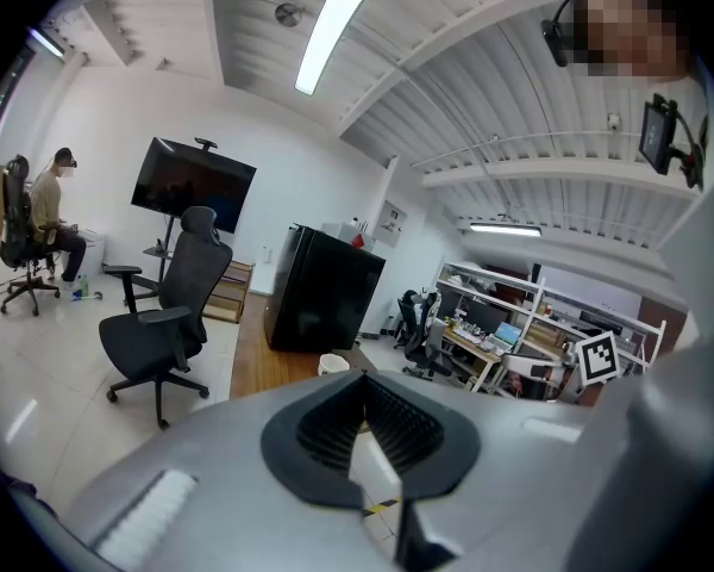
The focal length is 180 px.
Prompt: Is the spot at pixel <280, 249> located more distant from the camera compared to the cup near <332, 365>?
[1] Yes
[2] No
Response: 1

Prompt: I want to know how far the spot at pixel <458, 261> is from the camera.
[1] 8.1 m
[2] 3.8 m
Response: 2

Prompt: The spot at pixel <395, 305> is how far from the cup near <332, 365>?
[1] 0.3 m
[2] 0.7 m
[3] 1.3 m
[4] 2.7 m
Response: 4

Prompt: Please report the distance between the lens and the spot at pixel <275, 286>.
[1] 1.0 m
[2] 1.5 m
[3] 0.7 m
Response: 3

